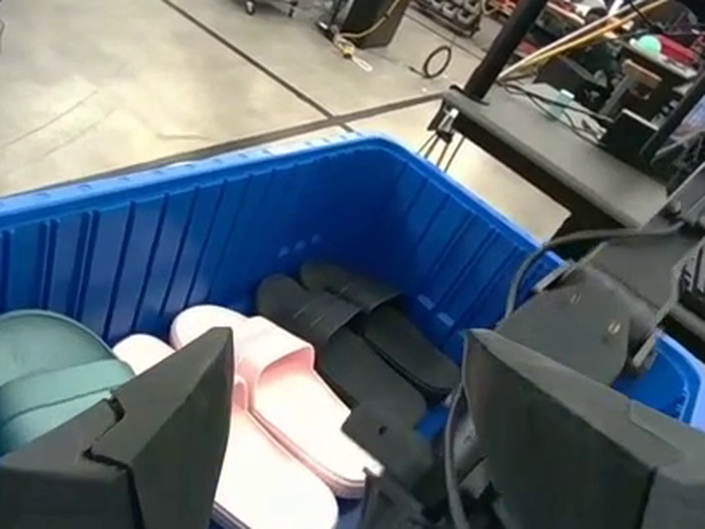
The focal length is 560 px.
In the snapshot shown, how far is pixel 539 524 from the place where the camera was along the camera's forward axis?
83mm

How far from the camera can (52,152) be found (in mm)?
1826

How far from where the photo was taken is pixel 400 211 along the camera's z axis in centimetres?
70.6

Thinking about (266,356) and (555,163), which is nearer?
(266,356)

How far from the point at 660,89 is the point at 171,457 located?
1.366m

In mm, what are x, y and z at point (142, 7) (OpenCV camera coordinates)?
(-1112, -1360, 2834)

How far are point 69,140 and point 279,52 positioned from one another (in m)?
1.473

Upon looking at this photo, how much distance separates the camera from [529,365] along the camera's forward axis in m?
0.091

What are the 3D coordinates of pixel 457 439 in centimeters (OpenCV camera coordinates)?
(5.2, 8.9, 29.1)

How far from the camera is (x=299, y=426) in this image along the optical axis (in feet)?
1.613

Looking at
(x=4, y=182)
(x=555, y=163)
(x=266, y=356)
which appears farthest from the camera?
(x=4, y=182)

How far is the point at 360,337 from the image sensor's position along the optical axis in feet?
2.071

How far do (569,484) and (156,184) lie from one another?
15.93 inches

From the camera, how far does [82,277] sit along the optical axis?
405 mm

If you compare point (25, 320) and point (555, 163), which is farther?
point (555, 163)

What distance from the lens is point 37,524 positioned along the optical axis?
39mm

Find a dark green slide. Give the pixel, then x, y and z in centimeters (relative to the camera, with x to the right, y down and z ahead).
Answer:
[38, 377], at (-19.0, 6.9, 32.3)

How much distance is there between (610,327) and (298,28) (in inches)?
134.99
